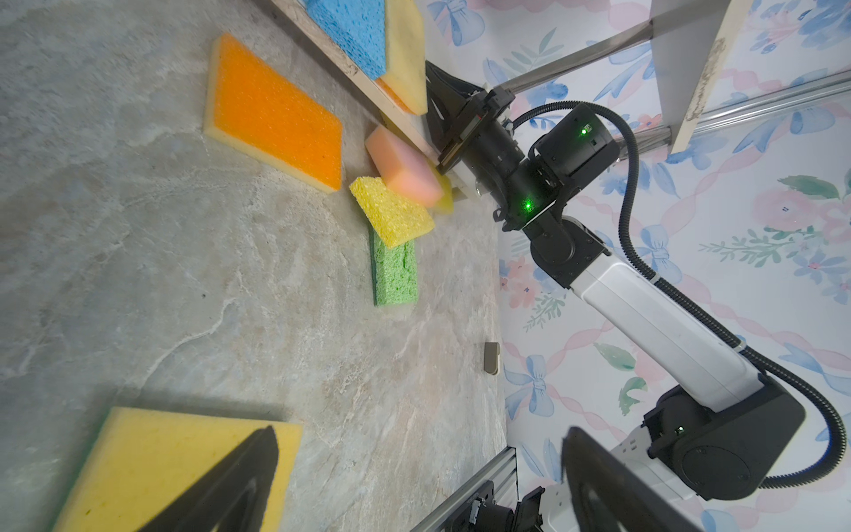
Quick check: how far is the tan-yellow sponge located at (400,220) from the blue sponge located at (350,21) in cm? 16.9
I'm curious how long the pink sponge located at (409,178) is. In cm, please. 11.8
